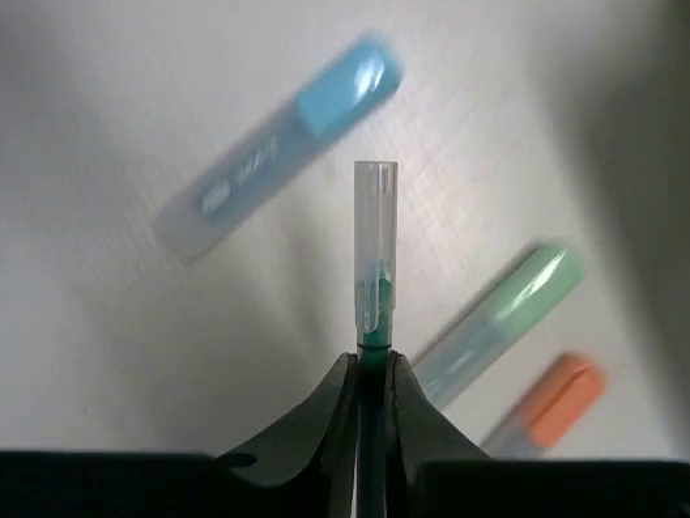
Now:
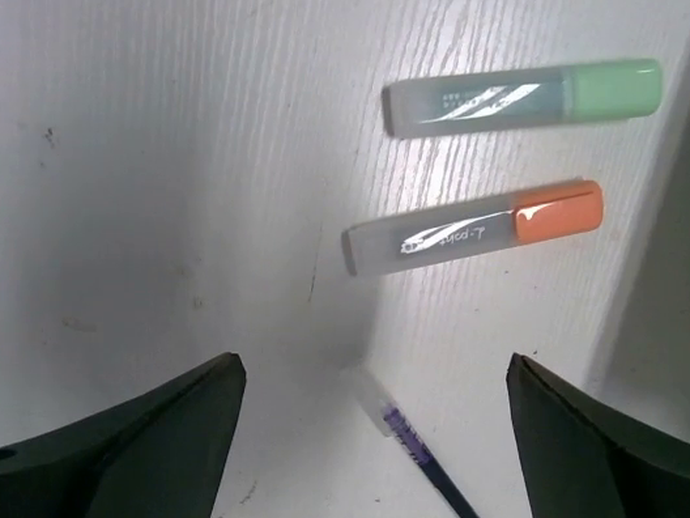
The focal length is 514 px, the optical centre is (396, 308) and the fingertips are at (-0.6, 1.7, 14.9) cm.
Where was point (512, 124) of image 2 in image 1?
[471, 379]
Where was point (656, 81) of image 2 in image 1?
[569, 262]
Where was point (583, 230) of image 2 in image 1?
[595, 400]
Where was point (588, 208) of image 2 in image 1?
[587, 387]
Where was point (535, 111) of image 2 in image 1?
[479, 356]
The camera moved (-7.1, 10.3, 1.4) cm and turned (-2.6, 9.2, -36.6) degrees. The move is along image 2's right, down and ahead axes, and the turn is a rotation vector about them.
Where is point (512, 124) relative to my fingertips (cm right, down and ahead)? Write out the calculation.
Same point in image 1: (471, 379)
Lens distortion: small
Without the rotation = (471, 379) rotated by (2.6, -9.2, 36.6) degrees = (344, 362)
Parallax in y = 362 − 124 = 238 px
Pixels from centre = 362 − 308 = 54 px
Depth = (focal length × move down − pixels from centre × move ahead) / parallax = (514 × 10.3 − 54 × 1.4) / 238 = (5294.2 − 75.6) / 238 = 5218.6 / 238 = 21.9 cm
Right of the camera = (x − centre x) × depth / focal length = (512 − 396) × 21.9 / 514 = 4.9 cm
Down from the camera = (y − centre y) × depth / focal length = (124 − 308) × 21.9 / 514 = -7.8 cm
Offset = (right, down, depth) − fingertips = (4.9, -7.8, 21.9) − (-0.6, 1.7, 14.9) = (5.5, -9.5, 7.0) cm
Is that point where the fingertips would close? no
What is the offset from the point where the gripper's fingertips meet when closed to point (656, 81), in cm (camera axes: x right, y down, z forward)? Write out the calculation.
Same point in image 1: (569, 262)
Lens distortion: small
Without the rotation = (569, 262) rotated by (2.6, -9.2, 36.6) degrees = (487, 325)
Parallax in y = 325 − 81 = 244 px
Pixels from centre = 325 − 308 = 17 px
Depth = (focal length × move down − pixels from centre × move ahead) / parallax = (514 × 10.3 − 17 × 1.4) / 244 = (5294.2 − 23.8) / 244 = 5270.4 / 244 = 21.6 cm
Right of the camera ≈ 11.1 cm
Down from the camera ≈ -9.7 cm
Offset = (right, down, depth) − fingertips = (11.1, -9.7, 21.6) − (-0.6, 1.7, 14.9) = (11.7, -11.4, 6.7) cm
Is that point where the fingertips would close? no
